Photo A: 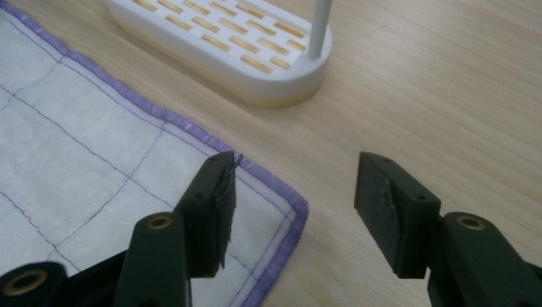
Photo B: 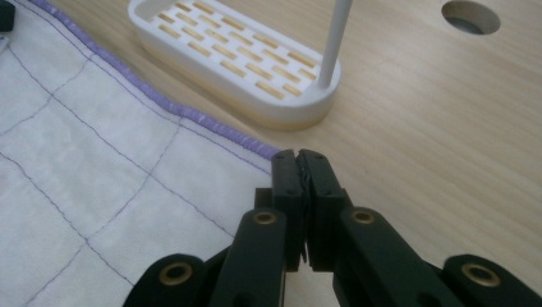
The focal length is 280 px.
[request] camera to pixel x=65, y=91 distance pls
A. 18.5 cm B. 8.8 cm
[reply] A
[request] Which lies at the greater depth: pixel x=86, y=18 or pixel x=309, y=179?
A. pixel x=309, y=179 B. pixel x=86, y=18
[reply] B
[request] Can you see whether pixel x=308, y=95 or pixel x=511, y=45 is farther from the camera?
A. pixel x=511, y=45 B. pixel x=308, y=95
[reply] A
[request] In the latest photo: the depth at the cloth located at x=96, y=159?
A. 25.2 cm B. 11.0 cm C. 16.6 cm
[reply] C
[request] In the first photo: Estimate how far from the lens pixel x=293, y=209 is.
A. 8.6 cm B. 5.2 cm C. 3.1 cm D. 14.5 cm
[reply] D
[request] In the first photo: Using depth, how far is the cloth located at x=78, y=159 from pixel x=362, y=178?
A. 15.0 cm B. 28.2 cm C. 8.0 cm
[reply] A
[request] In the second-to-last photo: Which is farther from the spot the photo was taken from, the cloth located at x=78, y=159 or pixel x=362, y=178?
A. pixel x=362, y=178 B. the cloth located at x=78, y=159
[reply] B
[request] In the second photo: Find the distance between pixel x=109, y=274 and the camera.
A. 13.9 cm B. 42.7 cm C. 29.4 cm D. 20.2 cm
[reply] A
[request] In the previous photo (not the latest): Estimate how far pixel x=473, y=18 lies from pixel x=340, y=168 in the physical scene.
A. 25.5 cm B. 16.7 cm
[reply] B
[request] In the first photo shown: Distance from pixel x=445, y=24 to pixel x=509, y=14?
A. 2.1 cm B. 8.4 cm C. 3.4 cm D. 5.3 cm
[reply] D
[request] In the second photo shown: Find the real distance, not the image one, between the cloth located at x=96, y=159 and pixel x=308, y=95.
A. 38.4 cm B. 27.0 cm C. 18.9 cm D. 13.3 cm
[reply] D
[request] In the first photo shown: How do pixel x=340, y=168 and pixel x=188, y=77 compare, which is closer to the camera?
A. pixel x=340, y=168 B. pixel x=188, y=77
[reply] A
